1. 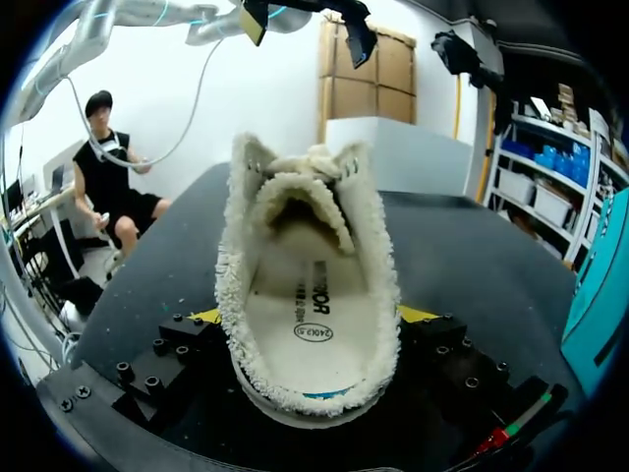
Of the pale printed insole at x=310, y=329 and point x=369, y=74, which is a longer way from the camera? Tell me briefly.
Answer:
point x=369, y=74
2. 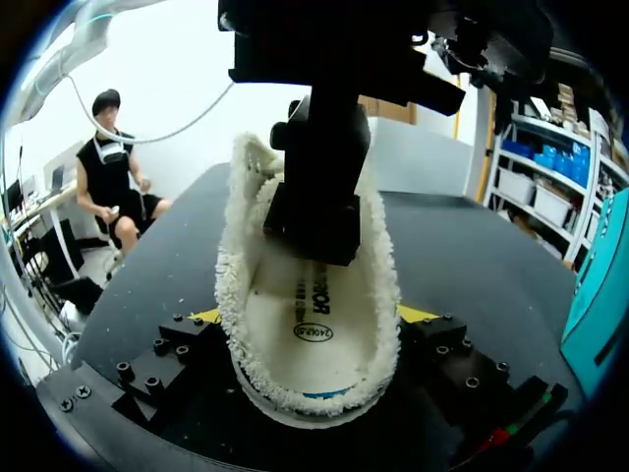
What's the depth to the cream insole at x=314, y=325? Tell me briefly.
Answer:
8.2 centimetres, roughly.
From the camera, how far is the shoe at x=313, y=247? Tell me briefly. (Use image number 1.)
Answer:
The shoe at x=313, y=247 sits about 14.3 centimetres away.
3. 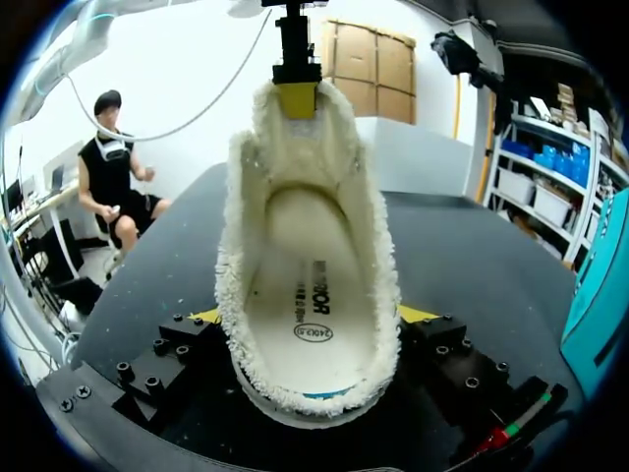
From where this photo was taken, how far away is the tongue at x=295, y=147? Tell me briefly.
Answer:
I'd say 13.1 centimetres.
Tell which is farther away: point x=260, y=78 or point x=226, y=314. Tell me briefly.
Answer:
Point x=260, y=78 is deeper.
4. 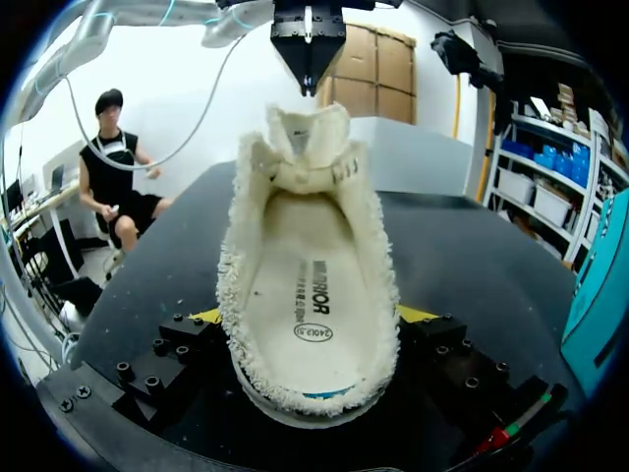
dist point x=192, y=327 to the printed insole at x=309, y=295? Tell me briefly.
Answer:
Approximately 5.7 centimetres.
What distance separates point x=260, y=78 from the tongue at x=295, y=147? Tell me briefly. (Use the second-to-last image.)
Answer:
Best guess: 152.4 centimetres.
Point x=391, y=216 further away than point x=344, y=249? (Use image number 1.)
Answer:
Yes.
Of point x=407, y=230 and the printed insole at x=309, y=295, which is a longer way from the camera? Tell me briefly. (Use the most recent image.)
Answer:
Point x=407, y=230 lies farther out.
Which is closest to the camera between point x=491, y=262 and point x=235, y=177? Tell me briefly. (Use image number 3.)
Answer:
Closer: point x=235, y=177
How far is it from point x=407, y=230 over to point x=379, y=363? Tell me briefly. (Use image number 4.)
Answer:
Roughly 21.5 centimetres in a straight line.
